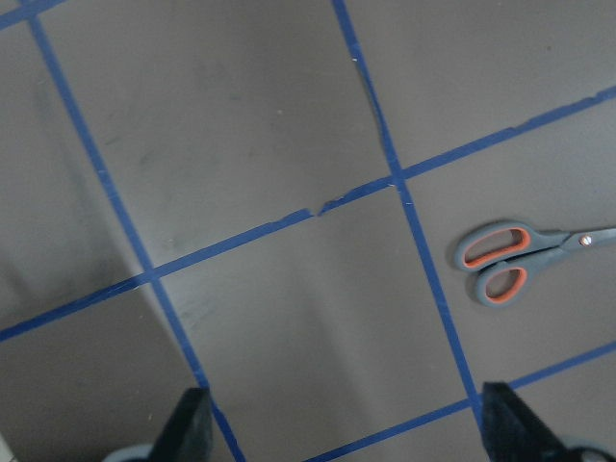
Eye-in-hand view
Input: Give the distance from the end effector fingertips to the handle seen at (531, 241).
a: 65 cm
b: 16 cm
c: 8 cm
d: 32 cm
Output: d
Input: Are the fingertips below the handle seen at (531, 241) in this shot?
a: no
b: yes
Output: b
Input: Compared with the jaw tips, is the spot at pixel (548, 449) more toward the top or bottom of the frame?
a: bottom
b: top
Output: a
